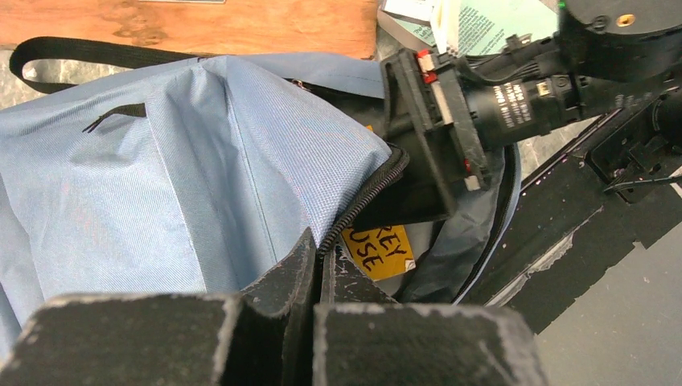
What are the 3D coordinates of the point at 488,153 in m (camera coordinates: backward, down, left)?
(-0.221, -0.026, -0.095)

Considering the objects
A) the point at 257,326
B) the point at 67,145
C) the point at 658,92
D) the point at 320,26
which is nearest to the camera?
the point at 257,326

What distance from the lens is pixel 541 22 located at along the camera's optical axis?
0.369 metres

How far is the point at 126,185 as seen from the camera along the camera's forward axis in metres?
0.249

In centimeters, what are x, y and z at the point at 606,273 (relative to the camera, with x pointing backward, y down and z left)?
(-35.2, 8.1, -27.4)

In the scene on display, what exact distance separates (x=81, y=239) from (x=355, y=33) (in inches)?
12.63

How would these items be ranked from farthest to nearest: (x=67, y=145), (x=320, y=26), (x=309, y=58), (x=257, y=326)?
(x=320, y=26), (x=309, y=58), (x=67, y=145), (x=257, y=326)

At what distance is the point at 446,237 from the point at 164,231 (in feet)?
0.730

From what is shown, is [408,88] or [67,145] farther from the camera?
[67,145]

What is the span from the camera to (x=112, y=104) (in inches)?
10.76

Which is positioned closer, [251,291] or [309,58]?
[251,291]

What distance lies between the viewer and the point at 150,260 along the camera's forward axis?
0.241 metres

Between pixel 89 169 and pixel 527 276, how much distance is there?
40.4cm

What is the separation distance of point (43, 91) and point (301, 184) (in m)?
0.395

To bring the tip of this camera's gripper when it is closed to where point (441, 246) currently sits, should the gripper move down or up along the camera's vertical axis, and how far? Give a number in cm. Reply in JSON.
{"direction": "down", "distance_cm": 2.7}

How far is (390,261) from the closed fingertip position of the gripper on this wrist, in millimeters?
99

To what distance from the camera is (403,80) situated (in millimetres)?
196

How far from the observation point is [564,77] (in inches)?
7.54

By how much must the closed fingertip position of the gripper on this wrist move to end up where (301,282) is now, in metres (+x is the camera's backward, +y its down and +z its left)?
(0.062, 0.005, 0.003)

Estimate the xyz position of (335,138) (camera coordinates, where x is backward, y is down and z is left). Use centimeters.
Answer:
(-16.3, -2.7, 0.2)

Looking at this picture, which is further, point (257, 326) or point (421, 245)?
point (421, 245)

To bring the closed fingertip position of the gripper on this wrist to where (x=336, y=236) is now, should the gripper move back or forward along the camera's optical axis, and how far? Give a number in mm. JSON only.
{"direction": "back", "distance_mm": 21}

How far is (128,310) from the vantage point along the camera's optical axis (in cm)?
3.3

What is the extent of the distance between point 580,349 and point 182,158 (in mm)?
407

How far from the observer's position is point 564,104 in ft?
0.648

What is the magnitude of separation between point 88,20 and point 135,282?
32.0cm

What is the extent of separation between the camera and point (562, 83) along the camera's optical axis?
0.630 feet
